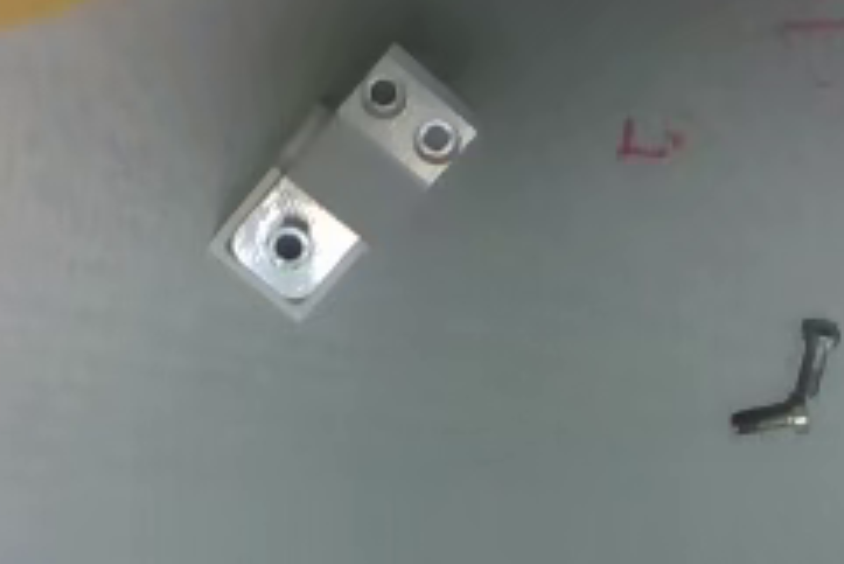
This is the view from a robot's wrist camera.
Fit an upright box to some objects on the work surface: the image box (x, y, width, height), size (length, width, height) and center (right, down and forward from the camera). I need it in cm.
silver metal bracket: [214, 46, 262, 276], [5.1, 2.4, 3.1], [-1.4, -2.0, 38.4] cm

